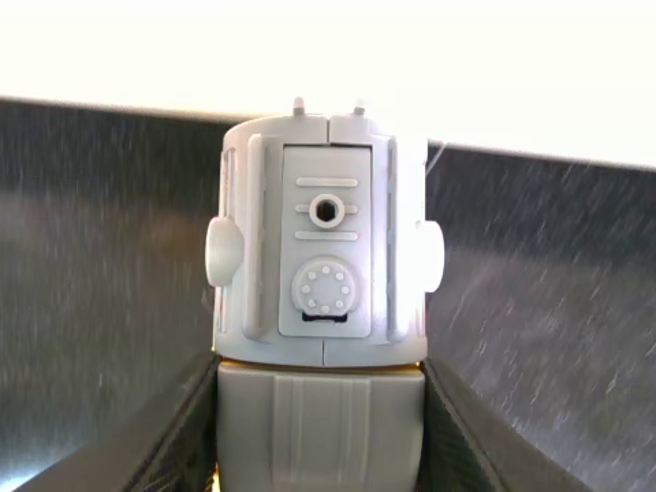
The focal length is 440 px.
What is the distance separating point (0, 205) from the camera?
0.257 metres

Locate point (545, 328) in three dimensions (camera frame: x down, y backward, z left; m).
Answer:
(0.042, -0.233, -0.111)

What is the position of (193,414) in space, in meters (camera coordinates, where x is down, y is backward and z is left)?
(0.029, -0.073, 0.023)

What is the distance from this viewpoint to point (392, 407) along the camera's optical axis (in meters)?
0.083

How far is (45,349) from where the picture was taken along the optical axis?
0.761 feet

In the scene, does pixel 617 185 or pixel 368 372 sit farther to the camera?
pixel 617 185

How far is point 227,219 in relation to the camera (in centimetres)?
8.9

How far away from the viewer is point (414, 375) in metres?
0.086

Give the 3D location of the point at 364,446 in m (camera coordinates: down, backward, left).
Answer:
(0.037, -0.082, -0.007)

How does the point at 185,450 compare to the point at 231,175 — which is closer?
the point at 185,450

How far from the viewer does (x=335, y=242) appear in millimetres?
85

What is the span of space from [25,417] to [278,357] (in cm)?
21.6

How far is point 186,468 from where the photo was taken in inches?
2.46

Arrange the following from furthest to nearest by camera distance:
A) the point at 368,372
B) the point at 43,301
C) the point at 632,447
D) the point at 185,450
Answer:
the point at 43,301
the point at 632,447
the point at 368,372
the point at 185,450

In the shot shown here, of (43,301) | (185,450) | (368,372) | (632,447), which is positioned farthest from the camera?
(43,301)

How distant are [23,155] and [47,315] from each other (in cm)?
10.7

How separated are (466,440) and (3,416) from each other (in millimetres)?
256

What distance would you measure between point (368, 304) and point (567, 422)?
189 millimetres

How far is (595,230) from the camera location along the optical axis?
24.7cm

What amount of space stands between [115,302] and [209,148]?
0.106 metres

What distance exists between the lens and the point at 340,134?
0.087 m

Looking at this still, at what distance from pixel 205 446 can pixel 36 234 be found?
240 millimetres

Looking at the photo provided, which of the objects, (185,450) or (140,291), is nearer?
(185,450)
